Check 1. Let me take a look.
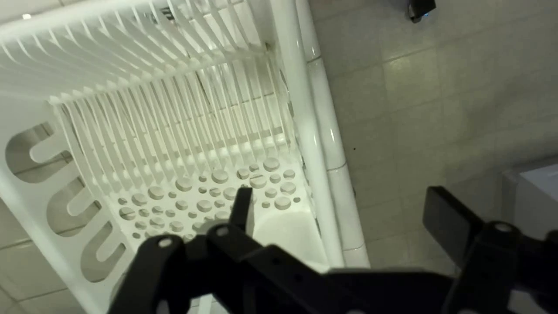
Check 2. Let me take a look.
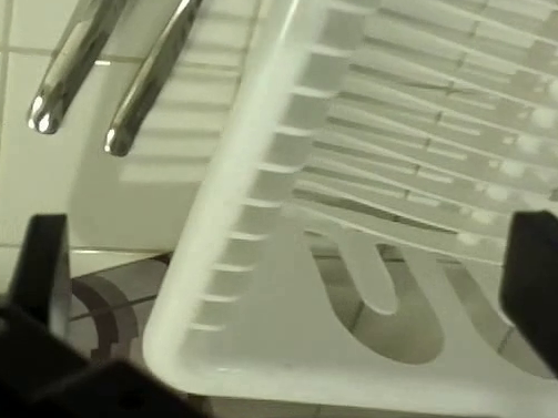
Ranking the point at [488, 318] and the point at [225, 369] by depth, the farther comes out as the point at [488, 318].
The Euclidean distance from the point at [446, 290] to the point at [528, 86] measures 110 millimetres.
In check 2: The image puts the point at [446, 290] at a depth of 438 millimetres.
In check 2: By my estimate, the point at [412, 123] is 424 millimetres from the camera.
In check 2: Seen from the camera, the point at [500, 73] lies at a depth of 423 millimetres.
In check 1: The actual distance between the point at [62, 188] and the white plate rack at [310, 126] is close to 341 millimetres.
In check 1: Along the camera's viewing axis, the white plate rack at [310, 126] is 315 millimetres out.
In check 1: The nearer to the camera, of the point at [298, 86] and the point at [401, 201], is the point at [298, 86].
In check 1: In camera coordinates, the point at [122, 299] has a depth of 84 millimetres.
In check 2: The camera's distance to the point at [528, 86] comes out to 428 millimetres.
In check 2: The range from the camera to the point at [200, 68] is 379 millimetres.
